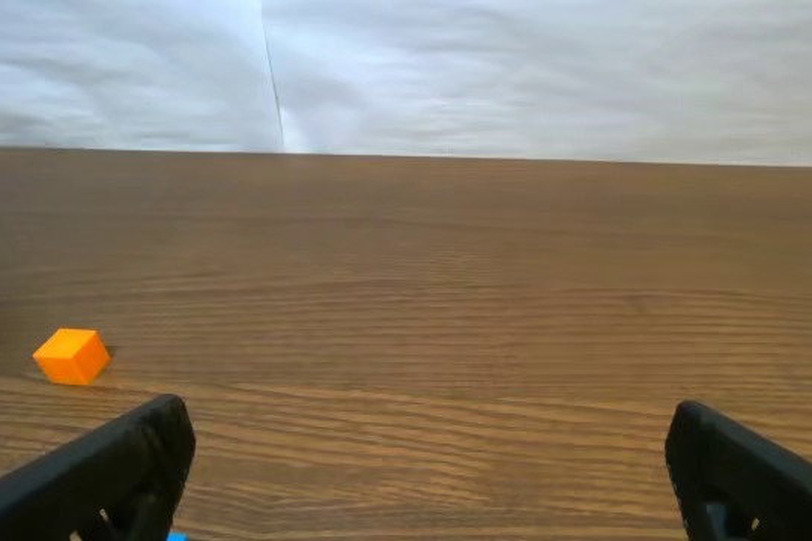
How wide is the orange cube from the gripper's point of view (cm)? 4.1 centimetres
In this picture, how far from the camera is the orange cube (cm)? 31.5 centimetres
